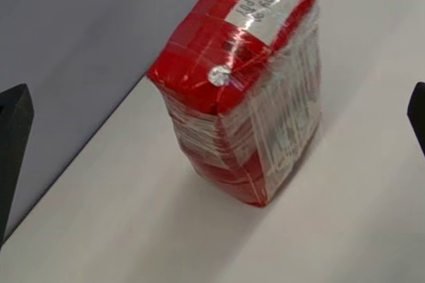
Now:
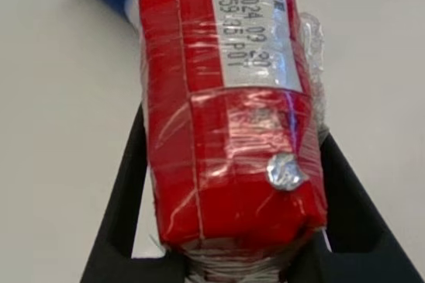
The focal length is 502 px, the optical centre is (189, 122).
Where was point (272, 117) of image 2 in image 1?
moved
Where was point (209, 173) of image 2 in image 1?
moved
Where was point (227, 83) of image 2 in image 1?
moved
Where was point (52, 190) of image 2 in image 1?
out of view
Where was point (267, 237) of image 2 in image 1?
on the gripper
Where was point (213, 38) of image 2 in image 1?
moved
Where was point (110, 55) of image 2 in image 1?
out of view
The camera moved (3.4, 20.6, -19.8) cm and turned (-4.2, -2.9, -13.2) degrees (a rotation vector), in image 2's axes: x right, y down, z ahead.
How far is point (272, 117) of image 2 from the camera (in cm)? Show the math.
In image 1: it moved, so can't triangulate
Depth by eye ≈ 7.3 cm
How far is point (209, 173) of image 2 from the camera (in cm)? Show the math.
In image 1: it moved, so can't triangulate
Depth by eye ≈ 7.0 cm
